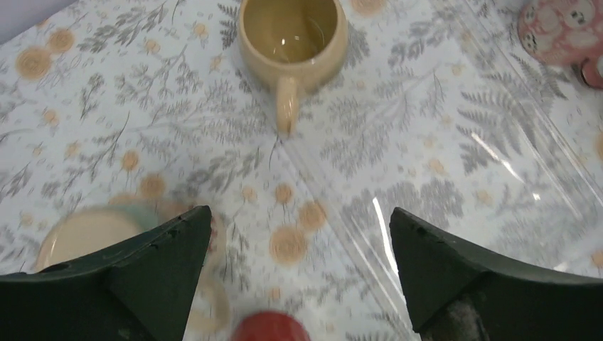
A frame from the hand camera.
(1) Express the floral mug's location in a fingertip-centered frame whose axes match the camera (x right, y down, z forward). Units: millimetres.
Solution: (248, -161, 140)
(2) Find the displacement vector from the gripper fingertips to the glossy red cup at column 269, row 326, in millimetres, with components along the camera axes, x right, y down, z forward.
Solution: (-29, 123, 132)
